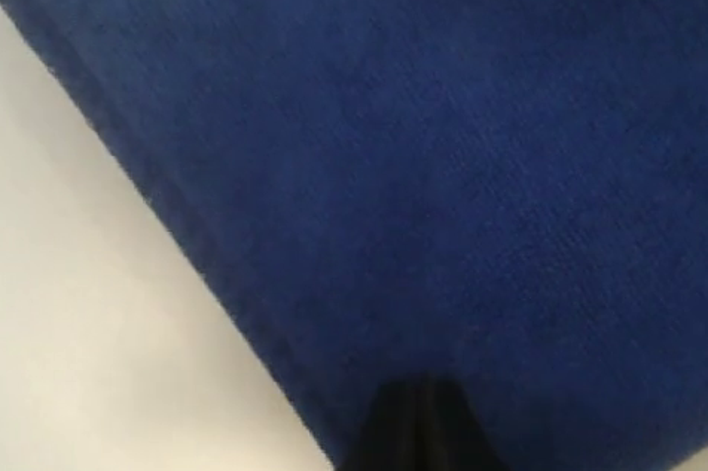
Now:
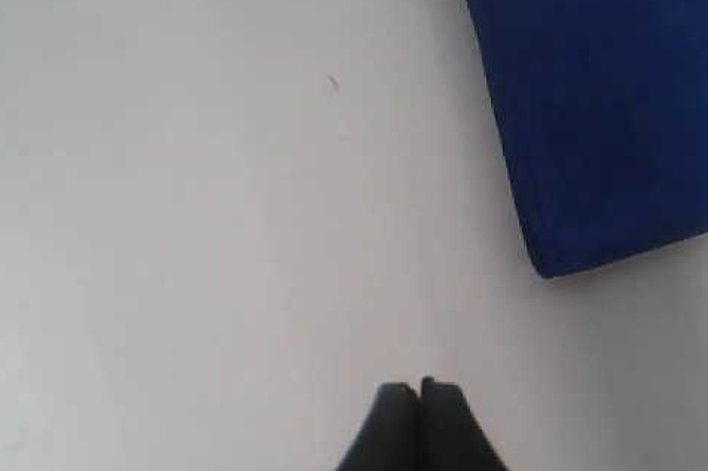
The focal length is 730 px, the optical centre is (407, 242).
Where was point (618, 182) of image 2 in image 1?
[539, 342]
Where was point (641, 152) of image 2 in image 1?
[573, 253]
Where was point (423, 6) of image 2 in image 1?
[20, 111]
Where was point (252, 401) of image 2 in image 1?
out of view
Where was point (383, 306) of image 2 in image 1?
out of view
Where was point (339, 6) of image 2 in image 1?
out of view
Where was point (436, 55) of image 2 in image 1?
[86, 198]
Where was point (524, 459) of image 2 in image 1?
out of view
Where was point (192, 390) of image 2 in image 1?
out of view
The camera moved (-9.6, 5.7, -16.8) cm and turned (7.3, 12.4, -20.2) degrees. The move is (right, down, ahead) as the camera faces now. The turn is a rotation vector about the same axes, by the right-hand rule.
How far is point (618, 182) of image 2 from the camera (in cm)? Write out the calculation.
Match in image 1: (539, 342)
Lens distortion: small
With the camera's turn undone = (539, 342) rotated by (-7.3, -12.4, 20.2) degrees = (324, 449)
Parallax in x = 324 − 618 = -294 px
Pixels from centre = 324 − 407 = -83 px
Depth = (focal length × move right − pixels from centre × move ahead) ÷ parallax = (730 × (-9.6) − (-83) × (-16.8)) ÷ (-294) = (-7008 − 1394.4) ÷ (-294) = -8402.4 ÷ (-294) = 28.6 cm
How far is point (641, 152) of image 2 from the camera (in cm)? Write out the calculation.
Match in image 1: (573, 253)
Lens distortion: small
With the camera's turn undone = (573, 253) rotated by (-7.3, -12.4, 20.2) degrees = (386, 373)
Parallax in x = 386 − 641 = -255 px
Pixels from centre = 386 − 407 = -21 px
Depth = (focal length × move right − pixels from centre × move ahead) ÷ parallax = (730 × (-9.6) − (-21) × (-16.8)) ÷ (-255) = (-7008 − 352.8) ÷ (-255) = -7360.8 ÷ (-255) = 28.9 cm
